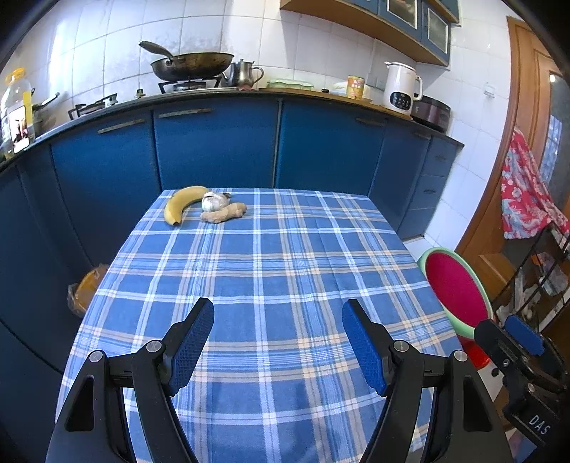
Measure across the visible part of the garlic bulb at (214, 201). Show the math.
Actual span: about 5.7 cm
Edges: (201, 201), (229, 201)
Span in pixels = 229 - 201 = 28 px
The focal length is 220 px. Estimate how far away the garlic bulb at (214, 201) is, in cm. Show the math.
Depth = focal length * actual span / span in pixels = 220 * 5.7 / 28 = 44.8 cm
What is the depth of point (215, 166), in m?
0.637
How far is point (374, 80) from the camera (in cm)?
105.0
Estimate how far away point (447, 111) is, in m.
0.897
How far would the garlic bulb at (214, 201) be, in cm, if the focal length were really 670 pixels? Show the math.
Depth = focal length * actual span / span in pixels = 670 * 5.7 / 28 = 136.4 cm
